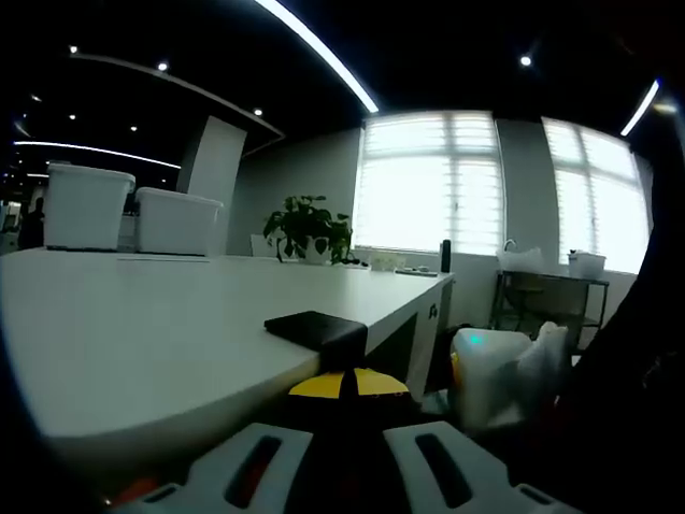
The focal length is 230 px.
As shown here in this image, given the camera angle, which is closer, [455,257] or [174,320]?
[174,320]

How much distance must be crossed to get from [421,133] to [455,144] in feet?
1.48

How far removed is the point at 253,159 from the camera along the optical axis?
3.88 metres

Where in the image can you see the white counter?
[138, 332]

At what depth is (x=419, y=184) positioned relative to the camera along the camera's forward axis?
2.35 m

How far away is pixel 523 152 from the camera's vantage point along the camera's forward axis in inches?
67.75

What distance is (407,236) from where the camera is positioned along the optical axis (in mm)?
2393

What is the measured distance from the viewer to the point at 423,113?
2.33m

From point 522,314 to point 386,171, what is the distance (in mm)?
2136

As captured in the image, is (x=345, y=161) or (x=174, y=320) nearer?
(x=174, y=320)

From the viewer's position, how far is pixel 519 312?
146.5 cm

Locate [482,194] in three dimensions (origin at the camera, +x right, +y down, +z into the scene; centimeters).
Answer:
(146.7, -67.2, 199.6)

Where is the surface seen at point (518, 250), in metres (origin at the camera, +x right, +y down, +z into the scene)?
(1.771, -0.080, 1.775)

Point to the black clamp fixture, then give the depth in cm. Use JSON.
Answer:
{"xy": [315, 329], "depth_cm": 13.6}

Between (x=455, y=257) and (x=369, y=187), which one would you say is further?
(x=369, y=187)

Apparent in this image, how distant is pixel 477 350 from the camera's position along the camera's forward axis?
0.347 ft

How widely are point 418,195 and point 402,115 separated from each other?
117.6cm

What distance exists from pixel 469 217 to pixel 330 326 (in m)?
2.37

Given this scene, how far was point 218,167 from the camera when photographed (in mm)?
2695
